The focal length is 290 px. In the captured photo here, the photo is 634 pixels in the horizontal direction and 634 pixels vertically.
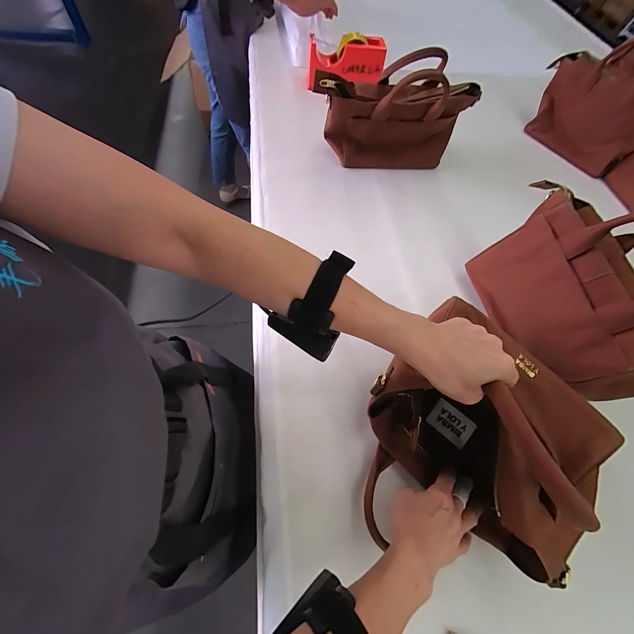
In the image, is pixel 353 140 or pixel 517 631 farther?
pixel 353 140

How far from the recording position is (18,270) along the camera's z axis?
5.63 inches

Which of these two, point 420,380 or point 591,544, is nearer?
point 420,380

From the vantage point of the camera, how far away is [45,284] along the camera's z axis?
153 mm

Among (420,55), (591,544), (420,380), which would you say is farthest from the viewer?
(420,55)

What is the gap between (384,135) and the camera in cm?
63.1

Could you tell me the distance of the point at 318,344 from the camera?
0.283 metres

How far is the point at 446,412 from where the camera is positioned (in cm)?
40.7

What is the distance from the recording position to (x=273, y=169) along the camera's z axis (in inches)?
29.26

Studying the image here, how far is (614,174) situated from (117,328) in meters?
1.139

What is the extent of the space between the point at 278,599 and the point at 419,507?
187 millimetres

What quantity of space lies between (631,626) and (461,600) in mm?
235

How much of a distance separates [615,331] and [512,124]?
2.716 feet

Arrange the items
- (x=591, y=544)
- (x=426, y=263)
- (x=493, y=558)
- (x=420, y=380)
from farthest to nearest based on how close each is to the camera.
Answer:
1. (x=426, y=263)
2. (x=591, y=544)
3. (x=493, y=558)
4. (x=420, y=380)

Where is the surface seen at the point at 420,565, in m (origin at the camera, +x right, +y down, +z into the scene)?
(0.093, 0.222, 0.257)

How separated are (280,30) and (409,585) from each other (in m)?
1.375

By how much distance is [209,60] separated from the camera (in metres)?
1.063

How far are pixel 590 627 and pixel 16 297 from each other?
65.3cm

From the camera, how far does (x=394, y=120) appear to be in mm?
595

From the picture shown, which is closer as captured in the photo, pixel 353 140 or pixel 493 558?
pixel 493 558

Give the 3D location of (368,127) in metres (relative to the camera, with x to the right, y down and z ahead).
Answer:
(0.109, -0.402, 0.611)

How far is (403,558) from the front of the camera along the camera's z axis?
0.842 feet

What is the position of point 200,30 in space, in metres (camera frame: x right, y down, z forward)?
(-0.413, -1.011, 1.015)
